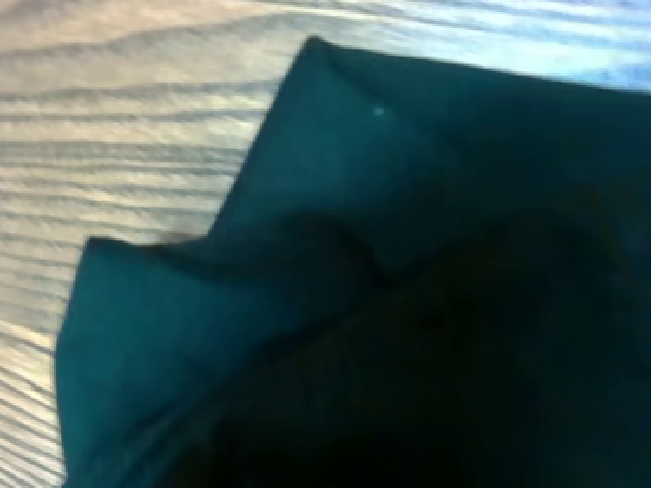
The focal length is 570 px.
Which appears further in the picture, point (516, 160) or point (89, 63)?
point (89, 63)

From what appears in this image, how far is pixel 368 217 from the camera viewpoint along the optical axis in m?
0.154

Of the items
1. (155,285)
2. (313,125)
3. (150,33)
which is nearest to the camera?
(155,285)

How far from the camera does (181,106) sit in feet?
0.584

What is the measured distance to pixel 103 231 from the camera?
18.3 centimetres

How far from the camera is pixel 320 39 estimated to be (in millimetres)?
170

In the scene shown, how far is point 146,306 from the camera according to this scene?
0.135 meters

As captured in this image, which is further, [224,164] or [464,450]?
[224,164]

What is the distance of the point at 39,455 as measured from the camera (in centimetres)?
18.8

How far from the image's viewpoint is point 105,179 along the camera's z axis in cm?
18.3

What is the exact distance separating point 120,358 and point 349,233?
6.9 centimetres

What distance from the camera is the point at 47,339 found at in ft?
0.614

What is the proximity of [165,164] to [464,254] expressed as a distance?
0.096 meters

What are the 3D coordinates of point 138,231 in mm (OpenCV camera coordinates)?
(-62, -4, 180)

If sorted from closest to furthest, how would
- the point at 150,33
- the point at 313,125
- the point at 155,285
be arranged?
the point at 155,285, the point at 313,125, the point at 150,33

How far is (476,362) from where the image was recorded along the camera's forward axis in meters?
0.147

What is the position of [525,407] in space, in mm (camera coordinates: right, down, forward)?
(50, 41, 147)

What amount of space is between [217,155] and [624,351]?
4.85 inches

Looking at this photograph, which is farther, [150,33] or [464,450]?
[150,33]

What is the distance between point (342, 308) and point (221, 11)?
10.2 cm

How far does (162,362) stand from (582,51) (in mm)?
135

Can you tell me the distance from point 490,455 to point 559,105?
90 millimetres

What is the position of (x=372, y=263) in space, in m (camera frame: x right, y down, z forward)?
(0.012, 0.005, 0.153)
